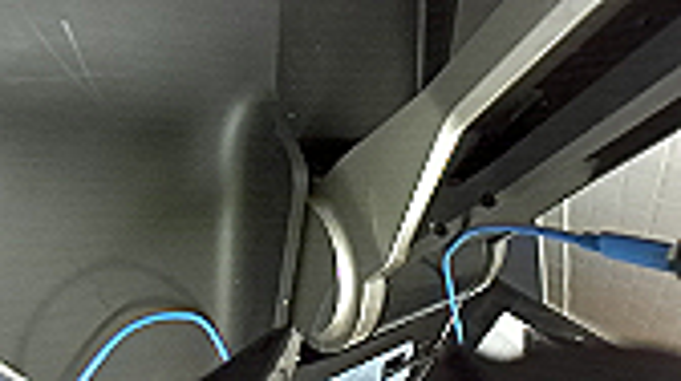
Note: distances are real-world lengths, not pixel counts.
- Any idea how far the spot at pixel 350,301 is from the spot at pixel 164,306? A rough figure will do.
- Roughly 13 cm
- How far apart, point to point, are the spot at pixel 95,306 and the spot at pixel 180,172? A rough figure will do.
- Roughly 10 cm
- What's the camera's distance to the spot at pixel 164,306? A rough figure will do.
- Roughly 24 cm
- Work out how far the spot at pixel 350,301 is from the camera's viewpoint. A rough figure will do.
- Roughly 23 cm
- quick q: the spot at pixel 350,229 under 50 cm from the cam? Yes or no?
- Yes
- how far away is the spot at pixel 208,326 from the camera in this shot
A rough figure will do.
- Roughly 26 cm
